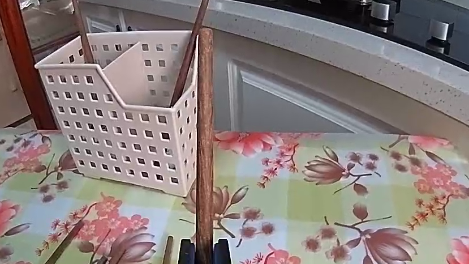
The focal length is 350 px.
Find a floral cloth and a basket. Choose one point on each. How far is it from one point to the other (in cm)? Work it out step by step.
Floral cloth: at (364, 235), depth ~ 29.0 cm
Basket: at (116, 120), depth ~ 31.3 cm
Gap across the image ~ 25.1 cm
Depth gap = 31.3 - 29.0 = 2.3 cm
Total distance = sqrt(gap across the image**2 + depth gap**2) = sqrt(25.1**2 + 2.3**2) = 25.2 cm
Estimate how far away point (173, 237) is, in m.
0.315
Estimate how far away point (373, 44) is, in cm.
40.7
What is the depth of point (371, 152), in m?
0.378
